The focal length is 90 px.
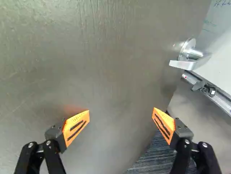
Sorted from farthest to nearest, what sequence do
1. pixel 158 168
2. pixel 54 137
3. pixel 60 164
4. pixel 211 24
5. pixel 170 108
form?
pixel 170 108
pixel 158 168
pixel 211 24
pixel 54 137
pixel 60 164

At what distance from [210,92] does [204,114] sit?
1.078 ft

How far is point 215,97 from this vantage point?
0.587 meters

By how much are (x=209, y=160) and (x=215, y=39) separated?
85.4 cm

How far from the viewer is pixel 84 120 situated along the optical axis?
6.55 inches

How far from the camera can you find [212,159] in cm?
8.2

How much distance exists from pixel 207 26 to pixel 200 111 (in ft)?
2.418

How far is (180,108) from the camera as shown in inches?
42.46

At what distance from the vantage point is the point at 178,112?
44.05 inches

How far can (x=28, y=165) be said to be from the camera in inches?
2.97

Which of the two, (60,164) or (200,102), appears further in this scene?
(200,102)

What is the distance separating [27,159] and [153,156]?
1095 mm

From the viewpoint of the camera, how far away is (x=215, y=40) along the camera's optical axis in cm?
56.4

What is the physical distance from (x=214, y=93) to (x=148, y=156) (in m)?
0.805

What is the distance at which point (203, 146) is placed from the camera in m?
0.096

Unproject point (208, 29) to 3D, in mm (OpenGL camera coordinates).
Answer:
(647, 436, -588)

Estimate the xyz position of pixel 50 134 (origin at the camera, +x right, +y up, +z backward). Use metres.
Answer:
(-0.082, -0.053, -0.101)

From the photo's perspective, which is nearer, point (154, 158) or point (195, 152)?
point (195, 152)

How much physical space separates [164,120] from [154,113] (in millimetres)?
39

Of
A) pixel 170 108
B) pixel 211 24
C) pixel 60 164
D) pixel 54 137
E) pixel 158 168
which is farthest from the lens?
pixel 170 108

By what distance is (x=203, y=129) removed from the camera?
797mm

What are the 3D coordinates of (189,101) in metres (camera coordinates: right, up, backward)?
(0.800, -0.128, -0.953)
